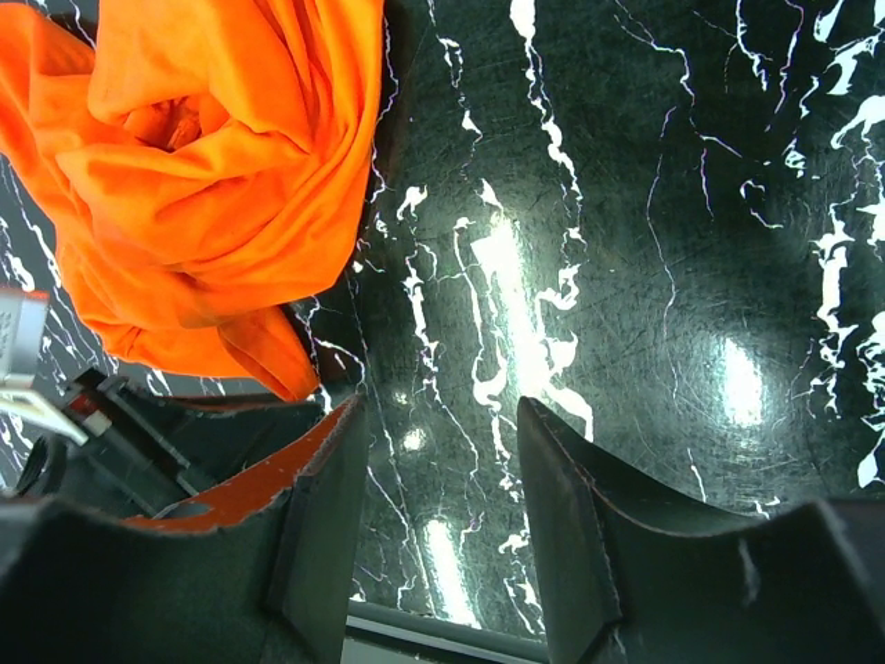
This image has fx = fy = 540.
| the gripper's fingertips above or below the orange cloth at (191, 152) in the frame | below |
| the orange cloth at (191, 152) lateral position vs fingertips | 11.7 cm to the left |
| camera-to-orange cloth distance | 25.0 cm |
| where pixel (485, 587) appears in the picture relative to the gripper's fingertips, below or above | below |
